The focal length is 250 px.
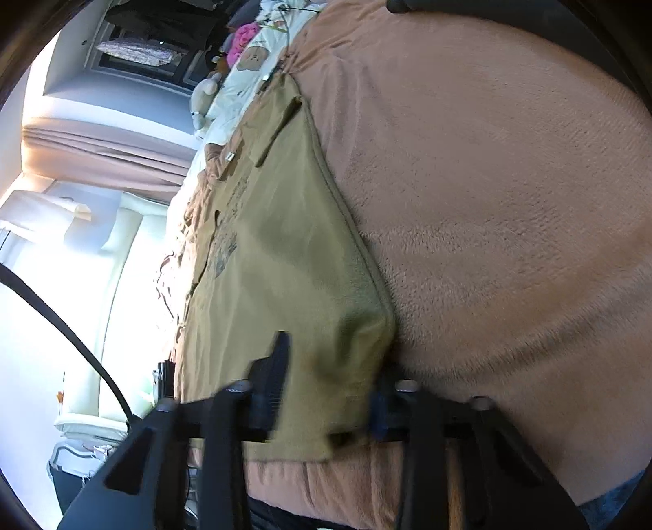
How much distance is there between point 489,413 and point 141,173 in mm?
2145

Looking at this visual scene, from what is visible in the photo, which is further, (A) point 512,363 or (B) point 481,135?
(B) point 481,135

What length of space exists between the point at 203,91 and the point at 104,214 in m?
1.131

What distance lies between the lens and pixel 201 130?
138.5cm

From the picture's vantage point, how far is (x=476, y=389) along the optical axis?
0.083 m

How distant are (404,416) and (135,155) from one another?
2039 millimetres

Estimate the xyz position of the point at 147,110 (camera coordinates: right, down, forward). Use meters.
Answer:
(-1.254, -1.166, 1.258)

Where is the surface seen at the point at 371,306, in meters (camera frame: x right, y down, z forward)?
(0.023, 0.016, 0.126)

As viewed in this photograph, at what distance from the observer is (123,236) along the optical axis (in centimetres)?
146.3

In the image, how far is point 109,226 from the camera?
4.584 ft

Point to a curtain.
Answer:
(102, 150)

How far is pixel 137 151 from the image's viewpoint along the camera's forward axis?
1.317 meters

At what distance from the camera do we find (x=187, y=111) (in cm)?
158.9

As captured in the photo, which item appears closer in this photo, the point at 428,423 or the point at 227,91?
the point at 428,423

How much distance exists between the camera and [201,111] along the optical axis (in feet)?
4.318

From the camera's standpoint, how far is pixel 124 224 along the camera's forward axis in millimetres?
1506

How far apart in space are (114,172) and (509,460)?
86.73 inches

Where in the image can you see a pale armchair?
(122, 325)

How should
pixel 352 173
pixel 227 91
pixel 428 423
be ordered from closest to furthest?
pixel 428 423 < pixel 352 173 < pixel 227 91

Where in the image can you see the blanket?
(509, 204)
